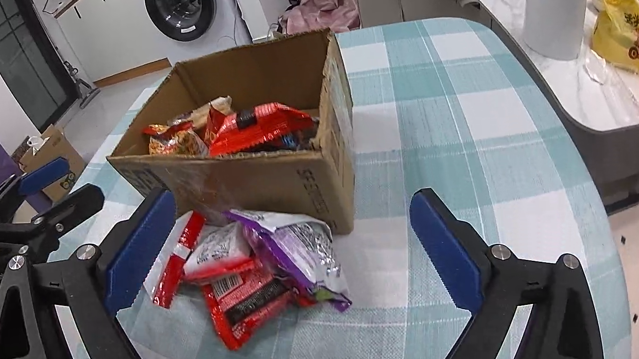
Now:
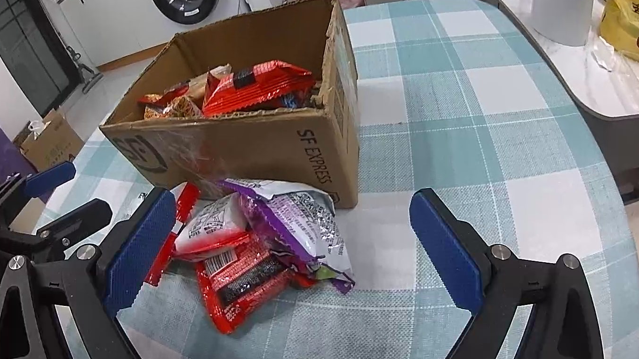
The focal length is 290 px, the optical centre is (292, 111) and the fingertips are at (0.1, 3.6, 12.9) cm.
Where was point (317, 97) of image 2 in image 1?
[314, 140]
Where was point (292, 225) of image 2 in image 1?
[293, 254]
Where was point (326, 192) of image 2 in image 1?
[324, 221]
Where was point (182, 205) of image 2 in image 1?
[189, 232]
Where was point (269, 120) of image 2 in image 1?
[271, 161]
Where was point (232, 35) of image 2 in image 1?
[231, 67]
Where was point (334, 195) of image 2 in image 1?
[331, 223]
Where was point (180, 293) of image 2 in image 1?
[189, 313]
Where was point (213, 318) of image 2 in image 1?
[222, 336]
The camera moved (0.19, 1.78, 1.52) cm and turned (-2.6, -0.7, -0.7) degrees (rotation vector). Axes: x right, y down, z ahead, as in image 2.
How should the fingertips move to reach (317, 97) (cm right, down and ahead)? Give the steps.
In image 1: (314, 140)
Lens distortion: small
Without the rotation = (314, 140) rotated by (2.6, 0.7, 0.7) degrees = (317, 127)
Shift in y = 127 - 97 = 30 px
Pixels from centre = 127 - 111 = 16 px
Depth = (focal length * move down - pixels from centre * move ahead) / shift = (290 * 1.78 - 16 * 1.52) / 30 = (516.2 - 24.32) / 30 = 491.88 / 30 = 16.4 cm
Right of the camera = (x - centre x) * depth / focal length = (317 - 292) * 16.4 / 290 = 1.4 cm
Down from the camera = (y - centre y) * depth / focal length = (97 - 111) * 16.4 / 290 = -0.8 cm
Offset = (right, down, depth) - fingertips = (1.4, -0.8, 16.4) - (0.1, 3.6, 12.9) = (1.3, -4.4, 3.5) cm
Would closing now pinch that exact spot? no
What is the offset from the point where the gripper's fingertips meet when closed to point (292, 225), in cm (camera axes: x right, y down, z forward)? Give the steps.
In image 1: (293, 254)
Lens distortion: too large to triangulate
Estimated depth ~ 15.0 cm
Right of the camera ~ 0.0 cm
Down from the camera ~ 6.3 cm
Offset = (right, down, depth) - fingertips = (0.0, 6.3, 15.0) - (0.1, 3.6, 12.9) = (-0.1, 2.7, 2.1) cm
Would closing now pinch that exact spot? no
